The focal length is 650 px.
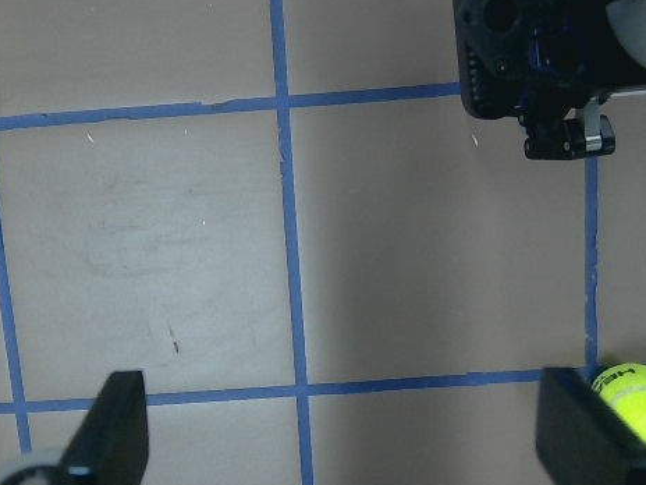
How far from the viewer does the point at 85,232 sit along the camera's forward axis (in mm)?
524

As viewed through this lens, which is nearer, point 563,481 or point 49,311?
point 563,481

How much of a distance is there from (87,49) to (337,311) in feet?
0.950

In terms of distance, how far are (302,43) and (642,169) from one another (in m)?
0.287

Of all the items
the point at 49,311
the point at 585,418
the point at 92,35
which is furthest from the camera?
the point at 49,311

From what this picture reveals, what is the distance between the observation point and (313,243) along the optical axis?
20.88 inches

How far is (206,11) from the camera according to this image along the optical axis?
497mm

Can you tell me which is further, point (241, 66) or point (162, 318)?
point (162, 318)

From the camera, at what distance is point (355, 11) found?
50.0 centimetres

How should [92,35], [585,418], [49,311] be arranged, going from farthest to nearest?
[49,311] > [92,35] > [585,418]

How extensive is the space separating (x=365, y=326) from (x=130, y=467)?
0.421 metres

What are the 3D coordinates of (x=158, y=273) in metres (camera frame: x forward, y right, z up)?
(0.532, -0.136, -0.026)

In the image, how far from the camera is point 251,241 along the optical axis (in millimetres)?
529

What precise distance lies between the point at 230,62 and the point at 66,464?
17.14 inches

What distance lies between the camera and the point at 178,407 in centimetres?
55.2

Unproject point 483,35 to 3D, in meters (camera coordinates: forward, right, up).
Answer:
(0.288, 0.071, 0.091)

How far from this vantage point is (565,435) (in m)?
0.132

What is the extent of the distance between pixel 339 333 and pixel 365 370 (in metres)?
0.038

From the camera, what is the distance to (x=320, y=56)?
1.657ft

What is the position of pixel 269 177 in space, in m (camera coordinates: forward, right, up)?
(0.521, -0.043, 0.052)

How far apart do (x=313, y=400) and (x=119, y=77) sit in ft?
1.012

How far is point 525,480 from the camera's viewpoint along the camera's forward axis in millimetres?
569

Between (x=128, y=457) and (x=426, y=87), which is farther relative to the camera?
(x=426, y=87)
